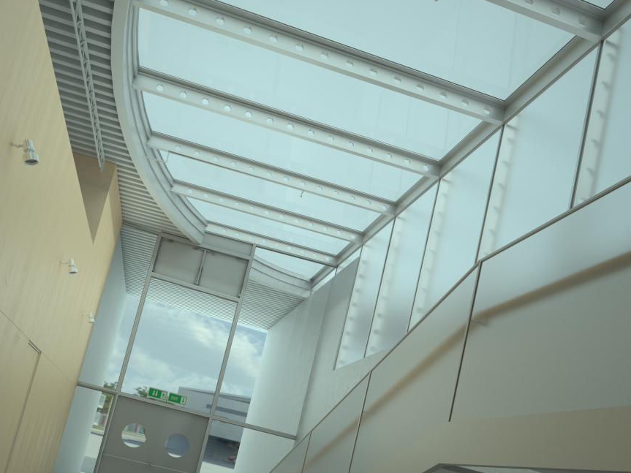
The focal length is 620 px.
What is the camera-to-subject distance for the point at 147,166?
1089cm

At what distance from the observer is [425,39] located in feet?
24.8

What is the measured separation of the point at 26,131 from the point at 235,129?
190 inches

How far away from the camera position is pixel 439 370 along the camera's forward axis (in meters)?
3.82

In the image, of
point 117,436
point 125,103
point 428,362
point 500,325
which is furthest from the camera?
point 117,436

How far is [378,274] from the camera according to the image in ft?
37.1

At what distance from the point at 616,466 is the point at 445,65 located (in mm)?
6394

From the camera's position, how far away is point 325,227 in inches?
519

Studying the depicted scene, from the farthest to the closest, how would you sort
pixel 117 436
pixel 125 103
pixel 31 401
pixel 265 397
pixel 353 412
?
pixel 265 397
pixel 117 436
pixel 125 103
pixel 31 401
pixel 353 412

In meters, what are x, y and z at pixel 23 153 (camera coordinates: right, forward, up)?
(-2.42, 5.49, 0.66)

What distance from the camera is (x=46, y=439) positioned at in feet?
32.4

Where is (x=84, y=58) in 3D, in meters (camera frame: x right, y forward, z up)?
(-2.73, 8.14, 2.00)

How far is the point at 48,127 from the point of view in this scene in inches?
242

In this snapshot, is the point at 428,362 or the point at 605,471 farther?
the point at 428,362

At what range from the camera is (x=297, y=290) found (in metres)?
14.2

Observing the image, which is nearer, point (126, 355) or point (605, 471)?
point (605, 471)

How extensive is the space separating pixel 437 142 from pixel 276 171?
2898 millimetres

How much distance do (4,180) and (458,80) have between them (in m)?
5.24

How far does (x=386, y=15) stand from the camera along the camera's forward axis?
7.35 m

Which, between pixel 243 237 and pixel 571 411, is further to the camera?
pixel 243 237

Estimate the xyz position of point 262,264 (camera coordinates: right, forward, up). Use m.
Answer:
(-1.18, 14.14, -0.62)

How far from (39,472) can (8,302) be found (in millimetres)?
5462

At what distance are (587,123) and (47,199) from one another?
211 inches
